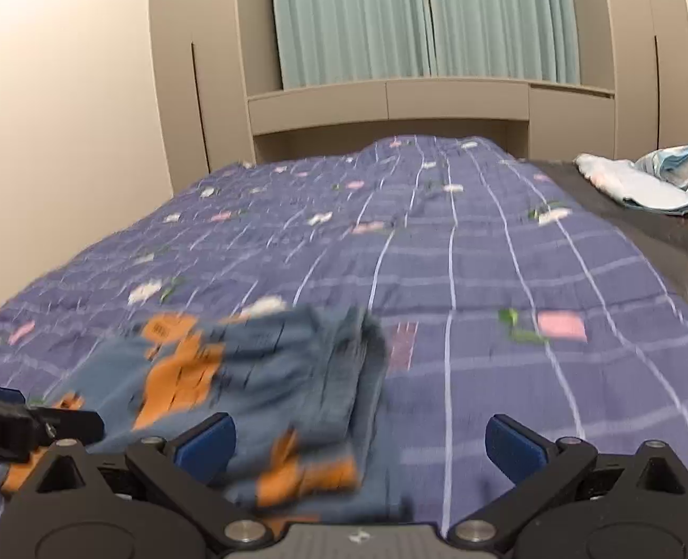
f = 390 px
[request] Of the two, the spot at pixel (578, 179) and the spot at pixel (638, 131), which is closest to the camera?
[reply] the spot at pixel (578, 179)
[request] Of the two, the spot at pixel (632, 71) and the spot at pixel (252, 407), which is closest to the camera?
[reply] the spot at pixel (252, 407)
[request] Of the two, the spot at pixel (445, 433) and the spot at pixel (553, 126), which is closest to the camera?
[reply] the spot at pixel (445, 433)
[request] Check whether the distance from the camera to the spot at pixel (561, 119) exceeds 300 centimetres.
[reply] no
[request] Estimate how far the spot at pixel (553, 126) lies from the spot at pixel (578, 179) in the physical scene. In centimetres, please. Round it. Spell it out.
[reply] eighty-eight centimetres
